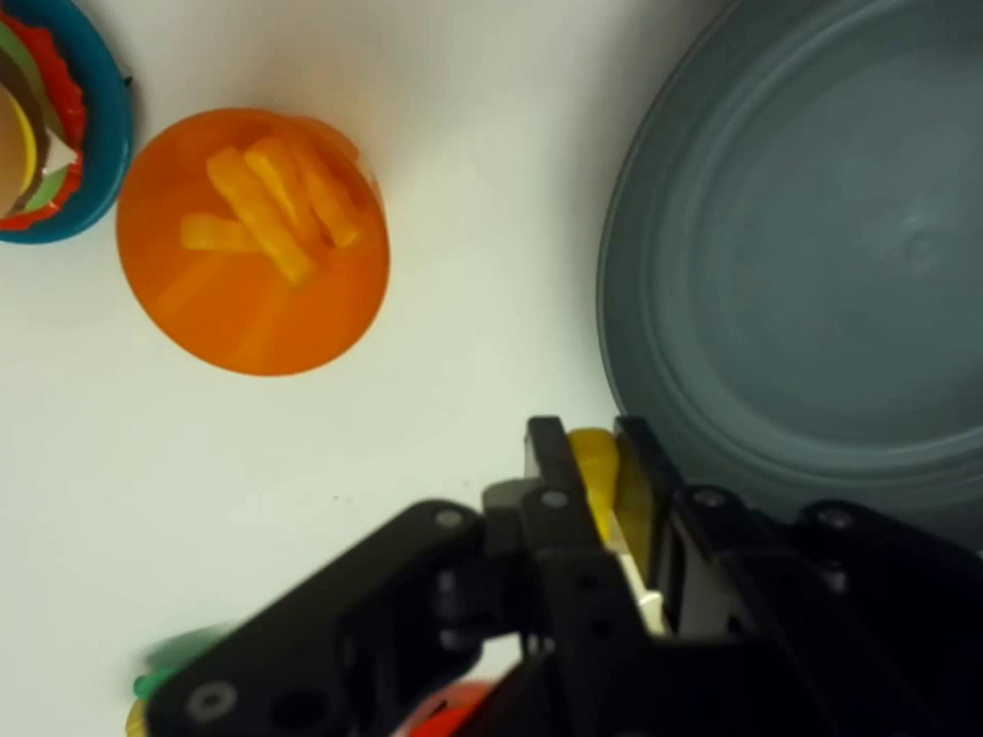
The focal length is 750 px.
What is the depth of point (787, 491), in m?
0.32
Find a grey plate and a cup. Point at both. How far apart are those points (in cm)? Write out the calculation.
Grey plate: at (852, 245), depth ~ 28.8 cm
Cup: at (197, 317), depth ~ 23.7 cm
Difference in the image plane ~ 23.6 cm
Depth difference = 28.8 - 23.7 = 5.1 cm
Total distance = sqrt(difference in the image plane**2 + depth difference**2) = sqrt(23.6**2 + 5.1**2) = 24.1 cm
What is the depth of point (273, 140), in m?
0.23
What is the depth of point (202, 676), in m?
0.09
